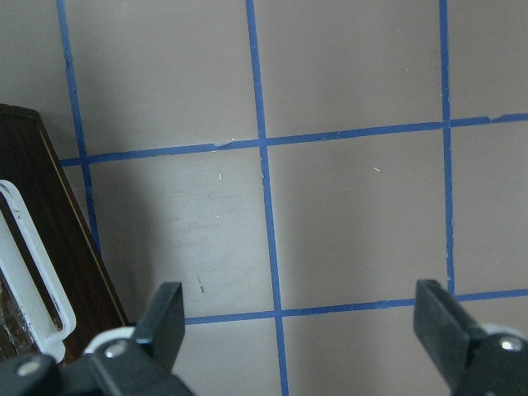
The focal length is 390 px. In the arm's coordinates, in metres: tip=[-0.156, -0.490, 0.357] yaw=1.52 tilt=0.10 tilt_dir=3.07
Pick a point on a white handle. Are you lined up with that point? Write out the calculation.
White handle: at (48, 338)
Where the gripper would land: (285, 197)
Offset right in the image ~ -0.225 m
Offset up in the image ~ -0.112 m
Image right, in the arm's axes = (cos(yaw), sin(yaw)) = (cos(1.52), sin(1.52)) = (0.051, 0.999)
Image up, in the arm's axes = (-sin(yaw), cos(yaw)) = (-0.999, 0.051)
Move = offset right * image right + offset up * image up = -0.225 * (0.051, 0.999) + (-0.112) * (-0.999, 0.051) = (0.100, -0.230) m
Goal = tip + move = (-0.156, -0.490) + (0.100, -0.230) = (-0.056, -0.720) m
Distance to move = sqrt(0.100**2 + (-0.230)**2) = 0.251 m
Lined up (within 0.02 m)? 0.251 >= 0.02, so no
